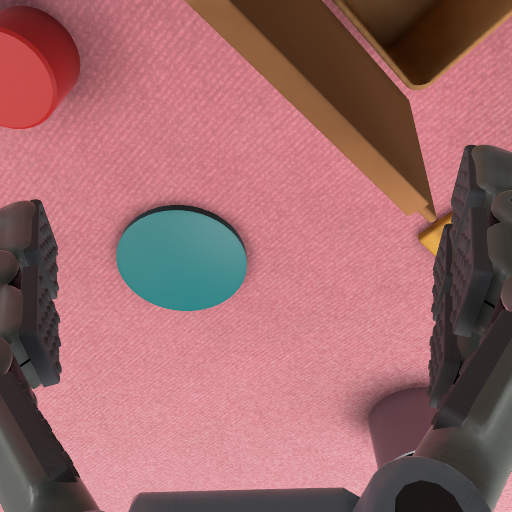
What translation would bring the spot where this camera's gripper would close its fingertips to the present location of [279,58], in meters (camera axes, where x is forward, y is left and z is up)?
(0.009, -0.010, 0.052)

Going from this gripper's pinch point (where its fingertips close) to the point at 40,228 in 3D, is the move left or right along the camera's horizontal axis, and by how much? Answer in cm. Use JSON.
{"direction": "left", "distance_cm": 5.6}

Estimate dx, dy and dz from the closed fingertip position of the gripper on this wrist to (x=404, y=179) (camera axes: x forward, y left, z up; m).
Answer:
(0.037, -0.059, 0.018)

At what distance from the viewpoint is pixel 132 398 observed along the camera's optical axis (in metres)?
0.556

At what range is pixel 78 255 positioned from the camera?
42.5 cm

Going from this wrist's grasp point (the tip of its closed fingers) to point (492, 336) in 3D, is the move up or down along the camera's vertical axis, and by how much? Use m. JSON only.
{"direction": "down", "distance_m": 0.024}

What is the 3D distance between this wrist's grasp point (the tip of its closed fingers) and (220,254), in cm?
27.0

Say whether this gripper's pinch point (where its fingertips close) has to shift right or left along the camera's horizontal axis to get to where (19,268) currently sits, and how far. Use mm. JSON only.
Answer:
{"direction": "left", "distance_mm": 56}

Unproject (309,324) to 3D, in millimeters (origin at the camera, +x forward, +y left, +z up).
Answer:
(483, -54, -69)

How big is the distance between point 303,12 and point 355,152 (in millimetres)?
69

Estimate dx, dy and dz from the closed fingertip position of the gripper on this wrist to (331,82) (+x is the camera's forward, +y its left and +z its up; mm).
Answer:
(36, -31, 54)

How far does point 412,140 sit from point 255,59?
0.334 feet

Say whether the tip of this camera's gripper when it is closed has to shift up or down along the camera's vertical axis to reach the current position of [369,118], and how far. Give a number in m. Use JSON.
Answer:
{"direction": "up", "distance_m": 0.044}

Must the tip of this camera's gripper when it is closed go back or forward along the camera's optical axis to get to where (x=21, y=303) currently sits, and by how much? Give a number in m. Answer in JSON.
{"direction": "back", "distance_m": 0.040}

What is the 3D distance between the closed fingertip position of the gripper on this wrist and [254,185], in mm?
242

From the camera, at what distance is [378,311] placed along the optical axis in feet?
1.552

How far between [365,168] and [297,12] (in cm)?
7.1

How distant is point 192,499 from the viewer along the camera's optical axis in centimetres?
6.0

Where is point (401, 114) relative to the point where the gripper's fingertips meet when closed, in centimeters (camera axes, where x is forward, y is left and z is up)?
(8.9, -7.3, 5.7)

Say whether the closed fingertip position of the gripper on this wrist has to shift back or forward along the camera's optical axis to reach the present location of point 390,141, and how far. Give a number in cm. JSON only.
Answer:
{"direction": "forward", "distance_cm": 5.4}
